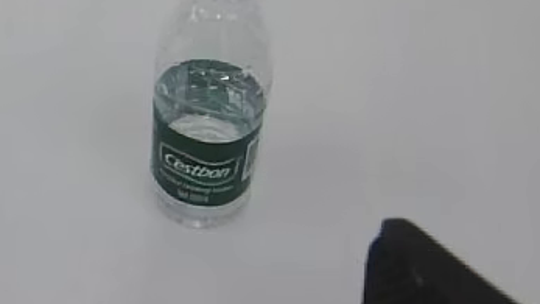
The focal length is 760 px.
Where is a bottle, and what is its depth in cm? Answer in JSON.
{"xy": [213, 56], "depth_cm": 35.3}
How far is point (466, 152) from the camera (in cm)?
47.9
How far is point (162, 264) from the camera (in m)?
0.416
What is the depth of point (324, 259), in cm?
42.2
